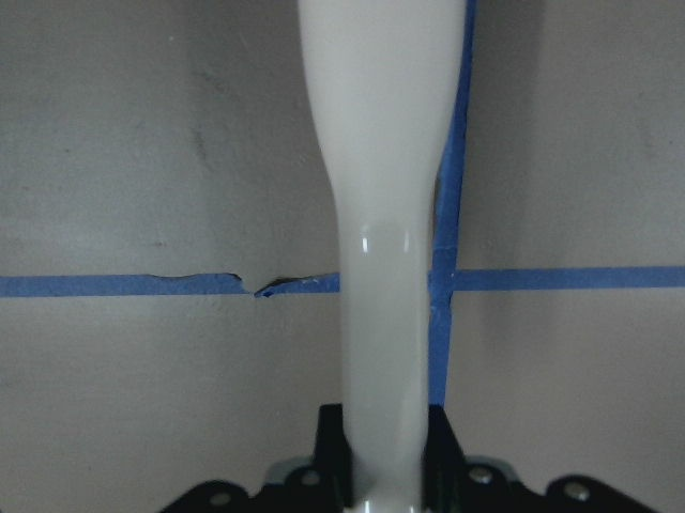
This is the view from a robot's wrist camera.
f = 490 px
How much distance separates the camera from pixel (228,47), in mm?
around 168 millimetres
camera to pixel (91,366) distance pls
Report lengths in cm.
around 22.8 centimetres
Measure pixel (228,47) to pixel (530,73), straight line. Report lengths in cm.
around 10.3 centimetres
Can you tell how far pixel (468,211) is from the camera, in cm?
around 19.2 centimetres
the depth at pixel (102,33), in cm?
around 16.6 centimetres
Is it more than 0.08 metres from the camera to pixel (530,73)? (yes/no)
yes
